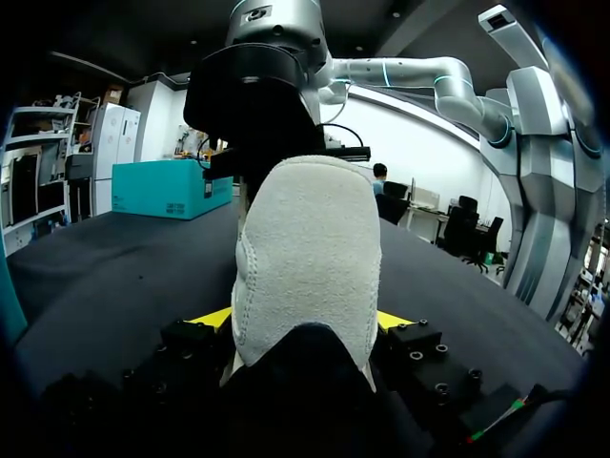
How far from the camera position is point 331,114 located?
2810mm

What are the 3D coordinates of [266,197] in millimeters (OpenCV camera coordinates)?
(-15, -15, 82)

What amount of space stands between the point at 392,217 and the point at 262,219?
220.8 centimetres

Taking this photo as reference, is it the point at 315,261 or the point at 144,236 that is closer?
the point at 315,261

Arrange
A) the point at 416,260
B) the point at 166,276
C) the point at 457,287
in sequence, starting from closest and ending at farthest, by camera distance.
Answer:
the point at 166,276 → the point at 457,287 → the point at 416,260

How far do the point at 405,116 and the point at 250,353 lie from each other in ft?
13.221

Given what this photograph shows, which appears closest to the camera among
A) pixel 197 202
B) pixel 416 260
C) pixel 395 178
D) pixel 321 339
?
pixel 321 339

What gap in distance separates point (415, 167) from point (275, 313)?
3.884 m

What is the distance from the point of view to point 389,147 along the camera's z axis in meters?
3.021

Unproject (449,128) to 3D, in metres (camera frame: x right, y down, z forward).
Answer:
(2.764, -1.993, 2.665)

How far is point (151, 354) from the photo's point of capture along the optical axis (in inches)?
3.43

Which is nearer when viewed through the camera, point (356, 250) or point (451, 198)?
point (356, 250)

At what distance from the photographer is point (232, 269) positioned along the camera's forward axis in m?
0.232

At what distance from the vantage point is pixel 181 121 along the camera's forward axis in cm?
271.7

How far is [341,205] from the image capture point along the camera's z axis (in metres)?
0.079

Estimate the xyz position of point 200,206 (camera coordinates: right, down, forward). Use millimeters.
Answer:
(-261, -69, 463)

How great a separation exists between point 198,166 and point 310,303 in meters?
0.469

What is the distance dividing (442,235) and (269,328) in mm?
3481

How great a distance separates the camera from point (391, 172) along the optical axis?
123.22 inches

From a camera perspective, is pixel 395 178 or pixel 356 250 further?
pixel 395 178

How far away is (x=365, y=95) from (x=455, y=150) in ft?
7.436

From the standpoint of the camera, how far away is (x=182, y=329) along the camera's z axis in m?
0.071

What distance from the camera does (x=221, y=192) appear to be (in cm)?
61.5
